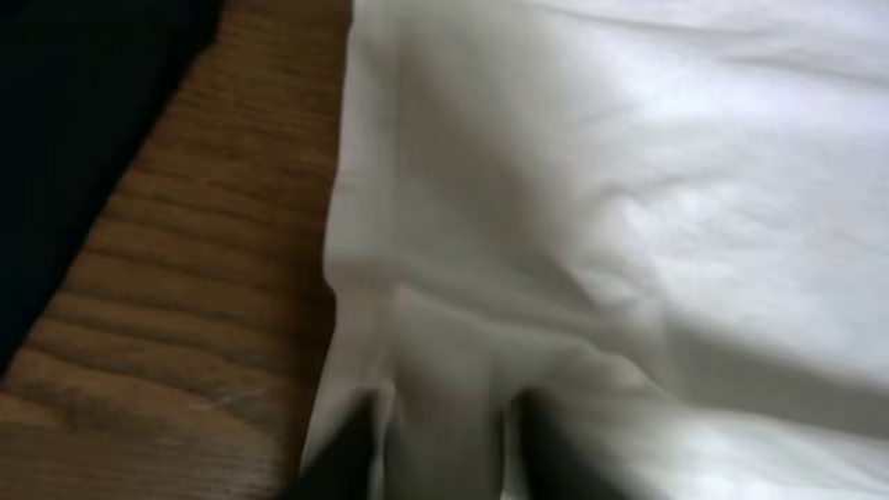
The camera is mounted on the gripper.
Prompt: How far forward must the end effector still travel before its fingertips come level with the black garment at (x=97, y=54)?
Response: About 0.085m, forward only.

Prompt: With depth held fixed, what translation aligns the gripper with the black garment at (x=97, y=54)?
Response: Correction is 0.112m left and 0.066m up.

